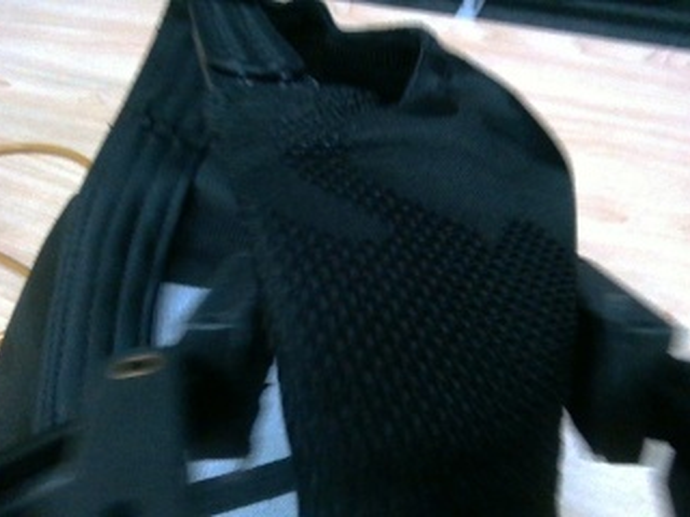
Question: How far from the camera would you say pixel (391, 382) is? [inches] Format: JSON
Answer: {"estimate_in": 2.7}

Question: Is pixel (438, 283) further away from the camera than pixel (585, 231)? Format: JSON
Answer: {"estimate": false}

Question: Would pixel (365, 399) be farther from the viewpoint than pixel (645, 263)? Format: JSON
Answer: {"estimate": false}

